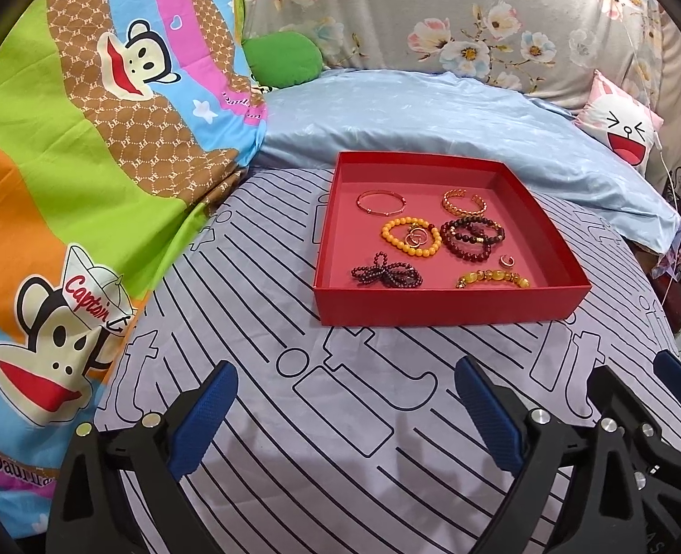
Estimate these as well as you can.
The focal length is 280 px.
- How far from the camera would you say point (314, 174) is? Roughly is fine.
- 41cm from the camera.
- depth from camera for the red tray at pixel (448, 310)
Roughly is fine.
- 20cm or so.
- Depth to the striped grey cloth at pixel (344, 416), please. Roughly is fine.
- Maybe 18cm.
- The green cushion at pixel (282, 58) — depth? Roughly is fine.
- It's roughly 78cm from the lens.
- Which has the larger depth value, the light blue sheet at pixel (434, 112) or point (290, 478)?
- I'd go with the light blue sheet at pixel (434, 112).
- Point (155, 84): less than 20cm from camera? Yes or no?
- No
